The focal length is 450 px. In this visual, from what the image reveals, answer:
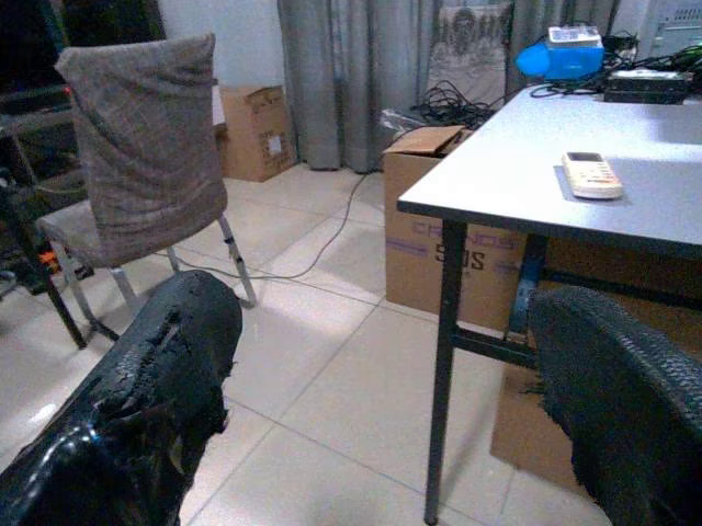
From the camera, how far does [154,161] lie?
1042 mm

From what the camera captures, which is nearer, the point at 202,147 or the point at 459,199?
the point at 459,199

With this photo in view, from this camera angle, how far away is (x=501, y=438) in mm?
932

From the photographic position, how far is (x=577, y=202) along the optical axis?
1.602ft

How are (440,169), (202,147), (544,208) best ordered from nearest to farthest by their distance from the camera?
(544,208)
(440,169)
(202,147)

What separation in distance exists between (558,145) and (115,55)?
839 millimetres

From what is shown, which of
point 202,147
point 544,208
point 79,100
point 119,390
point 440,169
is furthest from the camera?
point 202,147

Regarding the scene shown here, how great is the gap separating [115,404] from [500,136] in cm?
74.8

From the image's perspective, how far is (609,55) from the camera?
1091 millimetres

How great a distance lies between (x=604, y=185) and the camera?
1.581 ft

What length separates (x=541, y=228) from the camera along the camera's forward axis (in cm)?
45.9

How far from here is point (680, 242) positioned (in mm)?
402

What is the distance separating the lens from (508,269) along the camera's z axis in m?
1.189

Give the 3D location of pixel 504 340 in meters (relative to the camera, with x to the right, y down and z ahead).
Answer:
(0.221, 0.117, 0.643)

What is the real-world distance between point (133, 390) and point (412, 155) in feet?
3.887

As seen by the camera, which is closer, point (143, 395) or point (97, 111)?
point (143, 395)

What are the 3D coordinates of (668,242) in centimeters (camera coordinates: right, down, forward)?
(29.0, -1.5, 40.7)

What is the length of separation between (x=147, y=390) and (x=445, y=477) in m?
1.017

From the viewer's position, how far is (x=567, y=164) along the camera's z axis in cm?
54.9

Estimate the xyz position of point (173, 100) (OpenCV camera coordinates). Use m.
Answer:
(-0.401, -0.361, 1.020)

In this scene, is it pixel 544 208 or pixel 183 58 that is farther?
pixel 183 58

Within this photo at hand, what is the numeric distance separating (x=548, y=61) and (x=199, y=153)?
2.893 ft

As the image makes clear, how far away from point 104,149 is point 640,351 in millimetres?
1084
